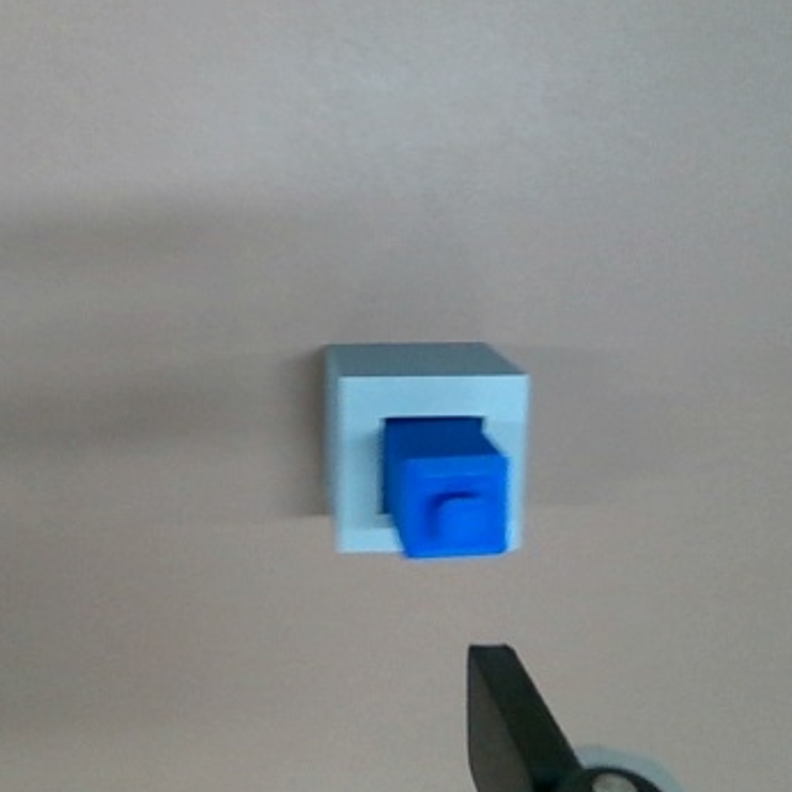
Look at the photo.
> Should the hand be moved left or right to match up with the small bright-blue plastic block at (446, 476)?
Right.
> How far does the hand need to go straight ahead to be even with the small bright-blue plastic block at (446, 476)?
218 millimeters.
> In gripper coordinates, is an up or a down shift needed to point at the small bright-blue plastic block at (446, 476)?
Down.
